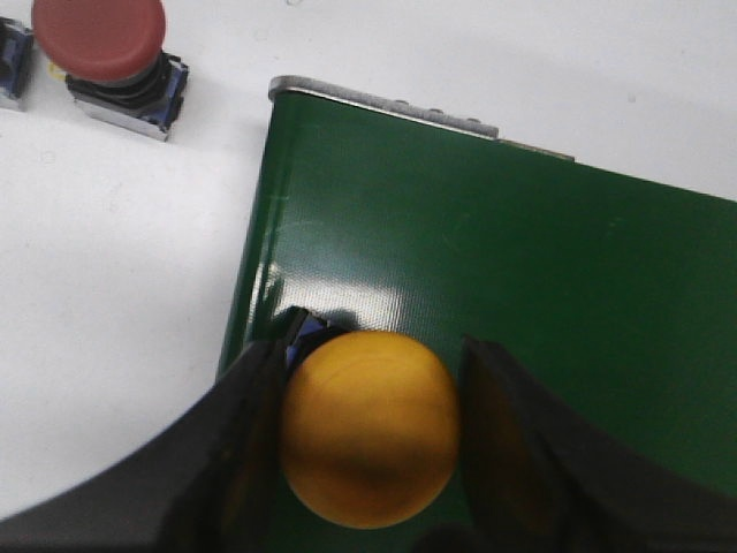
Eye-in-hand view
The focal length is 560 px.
[request] What's the distance from my viewpoint to point column 134, row 287 (mm)? Answer in a sentence.
[reply] The distance between the camera and point column 134, row 287 comes out to 236mm.
[request] Depth estimate for point column 529, row 353, please. Give it in mm. Use a full sentence.
[reply] The estimated depth of point column 529, row 353 from the camera is 198mm.
[request] Which has the larger distance to the camera, the green belt at column 484, row 255 or point column 158, row 240? Use a full sentence.
[reply] When the green belt at column 484, row 255 and point column 158, row 240 are compared by camera distance, the farther is point column 158, row 240.
[request] Which of these two is further from the camera: point column 643, row 121, point column 564, row 502? Use a full sentence.
[reply] Depth comparison of point column 643, row 121 and point column 564, row 502: the farther is point column 643, row 121.
[request] What distance is point column 147, row 426 from the camera at (mm)? Use a full sentence.
[reply] The estimated depth of point column 147, row 426 from the camera is 234mm.
[request] is point column 299, row 211 further away than 120mm from cam
Answer yes or no.
[reply] yes
[request] Estimate the distance that separates the green belt at column 484, row 255 and point column 147, row 426. Give it in mm. Use a full sentence.
[reply] The distance separating the green belt at column 484, row 255 and point column 147, row 426 is roughly 153mm.
